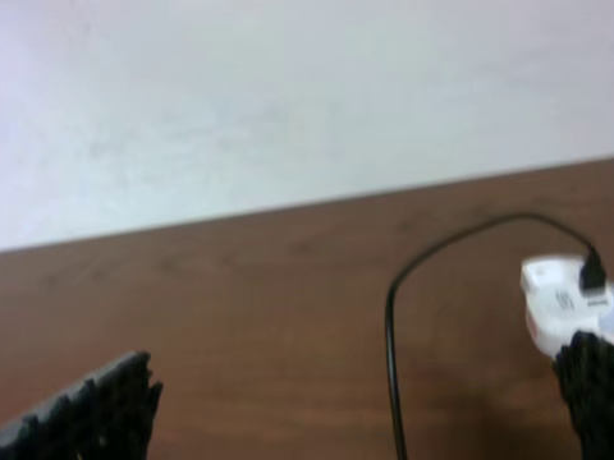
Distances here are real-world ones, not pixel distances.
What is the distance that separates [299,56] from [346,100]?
7.7 cm

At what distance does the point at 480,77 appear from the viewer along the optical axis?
1.592 ft

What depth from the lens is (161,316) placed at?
501mm

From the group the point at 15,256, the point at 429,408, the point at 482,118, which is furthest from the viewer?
the point at 15,256

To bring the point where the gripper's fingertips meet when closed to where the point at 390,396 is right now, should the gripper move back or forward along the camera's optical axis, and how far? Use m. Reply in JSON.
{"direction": "forward", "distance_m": 0.237}

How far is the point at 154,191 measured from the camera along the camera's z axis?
64.8 cm

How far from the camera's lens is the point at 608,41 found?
43.9 cm

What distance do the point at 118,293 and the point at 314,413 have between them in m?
0.341

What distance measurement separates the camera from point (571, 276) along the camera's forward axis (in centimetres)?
33.8

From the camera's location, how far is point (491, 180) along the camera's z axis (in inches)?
20.94

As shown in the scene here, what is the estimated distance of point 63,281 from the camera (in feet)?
2.054

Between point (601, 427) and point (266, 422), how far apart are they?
318 millimetres

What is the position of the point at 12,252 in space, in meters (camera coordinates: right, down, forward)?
(-0.506, 0.039, 0.755)

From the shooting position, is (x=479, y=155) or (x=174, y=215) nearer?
(x=479, y=155)

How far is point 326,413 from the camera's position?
0.339 m

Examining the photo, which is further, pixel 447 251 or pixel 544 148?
pixel 544 148

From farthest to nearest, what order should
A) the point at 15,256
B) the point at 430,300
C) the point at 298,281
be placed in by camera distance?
1. the point at 15,256
2. the point at 298,281
3. the point at 430,300

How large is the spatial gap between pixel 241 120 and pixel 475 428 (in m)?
0.448

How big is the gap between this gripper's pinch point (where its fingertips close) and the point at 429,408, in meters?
0.260

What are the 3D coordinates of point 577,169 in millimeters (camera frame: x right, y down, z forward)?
(347, -78, 500)

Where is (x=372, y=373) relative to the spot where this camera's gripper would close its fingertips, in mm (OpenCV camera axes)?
(50, 90, 261)

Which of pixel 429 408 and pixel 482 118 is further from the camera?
pixel 482 118

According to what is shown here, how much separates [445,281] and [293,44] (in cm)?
32.6

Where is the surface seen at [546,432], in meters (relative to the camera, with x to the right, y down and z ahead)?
(0.168, 0.142, 0.276)

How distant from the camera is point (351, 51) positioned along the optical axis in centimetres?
49.0

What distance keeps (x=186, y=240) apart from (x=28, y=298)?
22.9cm

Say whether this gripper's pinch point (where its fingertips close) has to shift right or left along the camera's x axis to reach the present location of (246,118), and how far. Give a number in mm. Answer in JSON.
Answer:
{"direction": "left", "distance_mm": 87}
